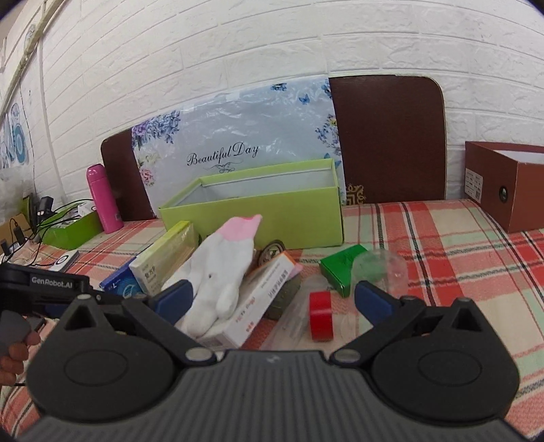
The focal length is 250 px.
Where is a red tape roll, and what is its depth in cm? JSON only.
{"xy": [320, 316], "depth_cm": 20.0}
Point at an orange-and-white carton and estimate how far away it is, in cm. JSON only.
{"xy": [262, 299], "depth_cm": 21.1}
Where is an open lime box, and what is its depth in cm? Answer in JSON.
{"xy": [300, 217], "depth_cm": 33.9}
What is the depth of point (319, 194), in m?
0.317
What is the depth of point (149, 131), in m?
0.533
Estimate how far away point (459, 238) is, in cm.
29.1
